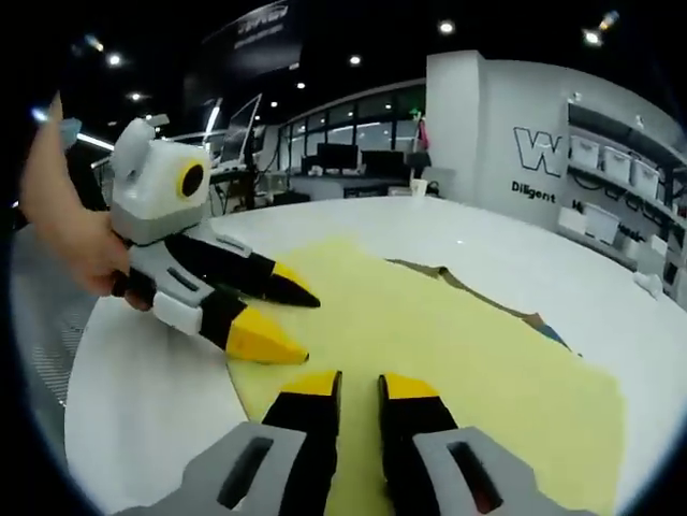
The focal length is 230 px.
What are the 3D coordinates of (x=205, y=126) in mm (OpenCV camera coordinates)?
(-4052, -3859, 4199)

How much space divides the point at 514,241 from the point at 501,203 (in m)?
2.17

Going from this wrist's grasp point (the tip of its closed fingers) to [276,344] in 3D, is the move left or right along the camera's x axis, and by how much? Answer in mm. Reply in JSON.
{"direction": "left", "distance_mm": 58}

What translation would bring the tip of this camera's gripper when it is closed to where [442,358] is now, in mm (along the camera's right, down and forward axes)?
(46, 3, 6)

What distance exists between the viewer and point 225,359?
0.13m

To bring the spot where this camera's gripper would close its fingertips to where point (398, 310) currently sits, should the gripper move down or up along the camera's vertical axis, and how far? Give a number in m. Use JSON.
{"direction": "up", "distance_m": 0.022}

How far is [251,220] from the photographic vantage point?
470mm

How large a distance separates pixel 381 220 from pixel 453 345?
38.1cm

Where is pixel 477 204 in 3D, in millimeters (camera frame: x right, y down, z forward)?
(1406, -753, 2301)

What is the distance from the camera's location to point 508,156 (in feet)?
6.07

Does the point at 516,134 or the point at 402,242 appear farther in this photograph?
the point at 516,134

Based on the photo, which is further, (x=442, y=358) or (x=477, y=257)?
(x=477, y=257)

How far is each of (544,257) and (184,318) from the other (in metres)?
0.56

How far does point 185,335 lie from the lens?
0.14 meters

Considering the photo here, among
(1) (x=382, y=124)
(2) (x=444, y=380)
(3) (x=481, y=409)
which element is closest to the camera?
(3) (x=481, y=409)

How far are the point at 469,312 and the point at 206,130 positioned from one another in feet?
22.88

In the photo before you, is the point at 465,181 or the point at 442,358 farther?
the point at 465,181

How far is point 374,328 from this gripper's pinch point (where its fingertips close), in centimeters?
3.4

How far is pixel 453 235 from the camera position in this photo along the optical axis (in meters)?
0.42

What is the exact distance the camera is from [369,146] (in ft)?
12.75

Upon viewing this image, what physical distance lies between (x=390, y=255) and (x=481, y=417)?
0.780 ft

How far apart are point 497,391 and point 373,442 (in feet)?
0.27

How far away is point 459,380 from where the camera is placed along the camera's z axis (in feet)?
0.39

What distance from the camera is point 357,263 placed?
25.4 centimetres

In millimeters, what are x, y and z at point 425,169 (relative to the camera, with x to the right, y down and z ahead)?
(795, -1146, 2337)

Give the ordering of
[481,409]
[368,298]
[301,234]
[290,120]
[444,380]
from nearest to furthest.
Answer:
[481,409]
[444,380]
[368,298]
[301,234]
[290,120]

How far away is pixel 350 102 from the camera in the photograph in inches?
151.81
